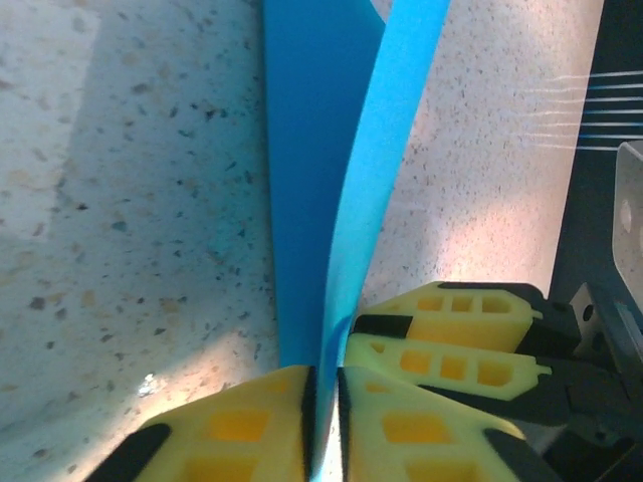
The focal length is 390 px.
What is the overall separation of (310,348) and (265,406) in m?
0.053

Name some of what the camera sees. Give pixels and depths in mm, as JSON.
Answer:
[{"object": "paper", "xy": [310, 151], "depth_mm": 109}]

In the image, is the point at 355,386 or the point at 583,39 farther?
the point at 583,39

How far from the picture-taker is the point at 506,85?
26.4 cm

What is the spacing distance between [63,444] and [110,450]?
11 mm

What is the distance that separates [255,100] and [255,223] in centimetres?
3.2

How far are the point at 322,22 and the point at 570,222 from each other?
65.9 centimetres

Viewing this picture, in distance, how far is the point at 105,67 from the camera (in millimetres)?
72

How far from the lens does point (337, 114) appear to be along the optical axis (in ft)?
0.360

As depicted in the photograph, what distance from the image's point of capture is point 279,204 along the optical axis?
0.109 meters

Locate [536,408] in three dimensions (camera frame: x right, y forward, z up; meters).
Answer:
(0.057, 0.103, -0.045)

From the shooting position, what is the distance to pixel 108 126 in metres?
0.074

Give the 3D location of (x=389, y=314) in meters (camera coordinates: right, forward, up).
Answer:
(0.026, 0.147, -0.028)

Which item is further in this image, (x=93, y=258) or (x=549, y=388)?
(x=549, y=388)

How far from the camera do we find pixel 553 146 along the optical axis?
1.425 feet

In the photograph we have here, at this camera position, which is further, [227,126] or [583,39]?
[583,39]

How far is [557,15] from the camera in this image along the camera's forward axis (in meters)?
0.341

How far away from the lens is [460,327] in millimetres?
140
